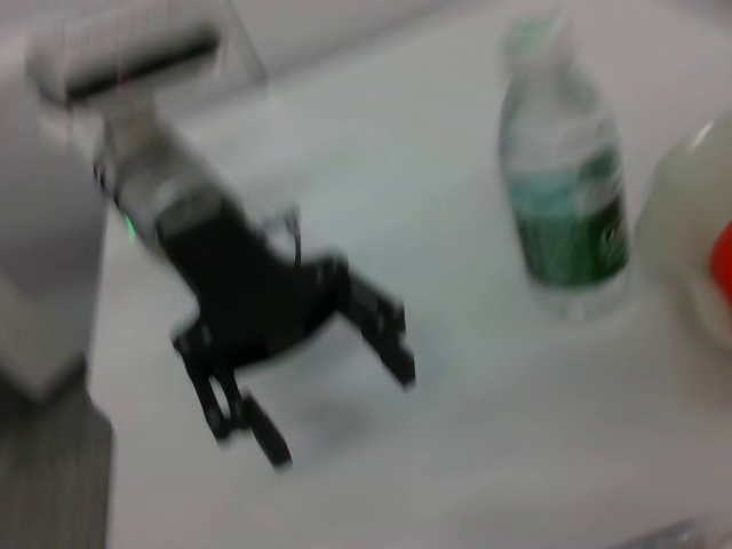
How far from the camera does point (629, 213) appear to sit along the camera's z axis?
49.2 centimetres

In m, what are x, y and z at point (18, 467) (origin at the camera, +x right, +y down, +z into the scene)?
(-0.614, 0.331, 1.209)

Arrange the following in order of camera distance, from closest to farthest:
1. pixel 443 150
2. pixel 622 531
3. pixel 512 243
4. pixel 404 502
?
1. pixel 622 531
2. pixel 404 502
3. pixel 512 243
4. pixel 443 150

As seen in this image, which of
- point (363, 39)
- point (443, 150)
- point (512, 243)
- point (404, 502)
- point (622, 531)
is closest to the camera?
point (622, 531)

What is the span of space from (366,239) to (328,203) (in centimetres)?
8.3

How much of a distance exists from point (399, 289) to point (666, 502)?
0.23m

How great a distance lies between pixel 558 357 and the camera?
411 millimetres

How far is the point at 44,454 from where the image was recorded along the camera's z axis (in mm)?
1211

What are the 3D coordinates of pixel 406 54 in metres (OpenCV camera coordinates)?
(0.039, -0.266, 0.834)

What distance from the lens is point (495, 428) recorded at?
0.39m

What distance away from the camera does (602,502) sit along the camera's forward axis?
1.097 ft

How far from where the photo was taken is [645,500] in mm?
329

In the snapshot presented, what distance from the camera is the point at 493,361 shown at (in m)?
0.42

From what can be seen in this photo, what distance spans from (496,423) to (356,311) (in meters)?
0.10

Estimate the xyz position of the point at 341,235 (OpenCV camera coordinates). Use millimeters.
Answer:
(-27, -35, 585)

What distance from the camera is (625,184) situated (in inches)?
20.34

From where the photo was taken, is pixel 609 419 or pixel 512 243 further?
pixel 512 243

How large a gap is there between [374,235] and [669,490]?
0.31 m

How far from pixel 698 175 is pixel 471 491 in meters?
0.23

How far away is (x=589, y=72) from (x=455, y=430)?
426 millimetres

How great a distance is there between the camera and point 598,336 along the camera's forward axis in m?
0.41

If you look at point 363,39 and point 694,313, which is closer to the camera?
point 694,313

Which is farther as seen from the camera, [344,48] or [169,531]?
[344,48]
